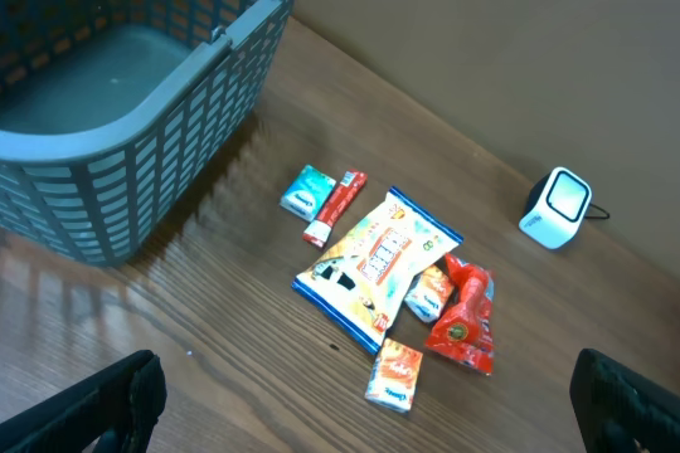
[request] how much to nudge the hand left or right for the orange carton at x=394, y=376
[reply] Right 33 mm.
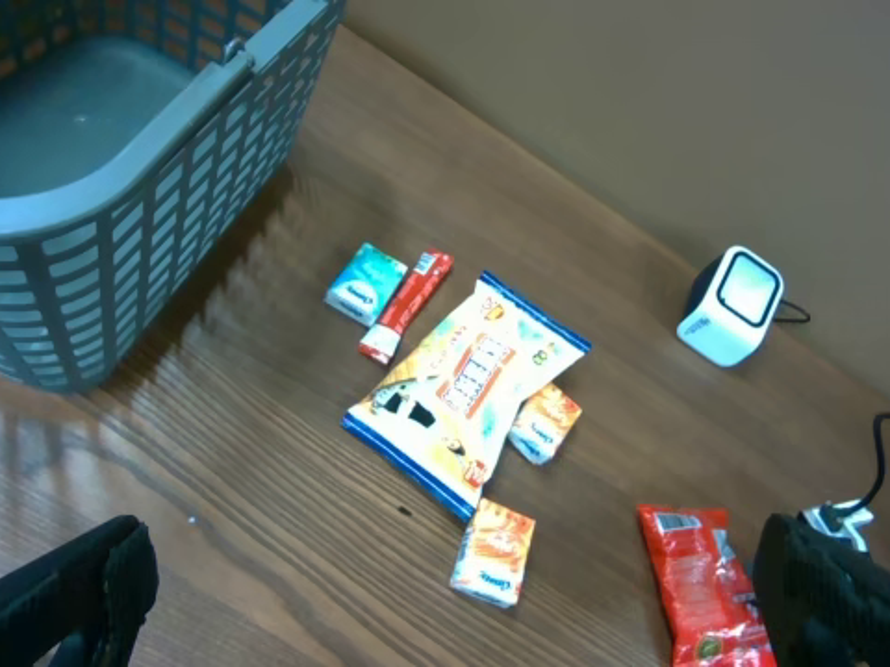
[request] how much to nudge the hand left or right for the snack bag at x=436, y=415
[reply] Left 16 mm.
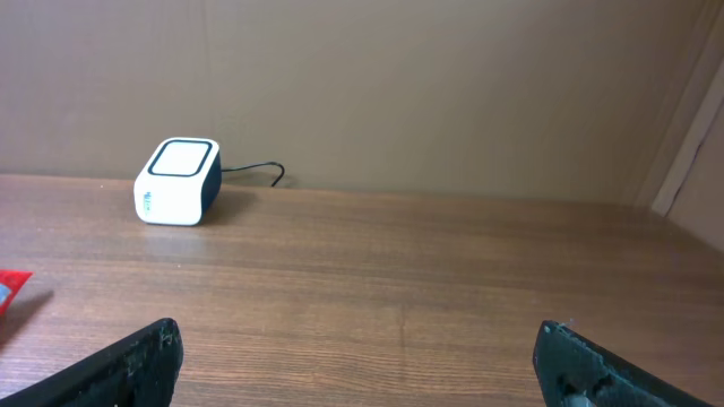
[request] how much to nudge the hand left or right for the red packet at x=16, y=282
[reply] Left 318 mm.
